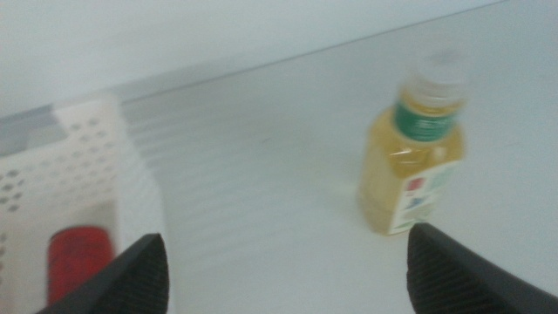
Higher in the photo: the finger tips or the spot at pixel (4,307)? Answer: the finger tips
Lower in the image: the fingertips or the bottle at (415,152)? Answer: the fingertips
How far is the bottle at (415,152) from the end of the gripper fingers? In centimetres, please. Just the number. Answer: 17.8
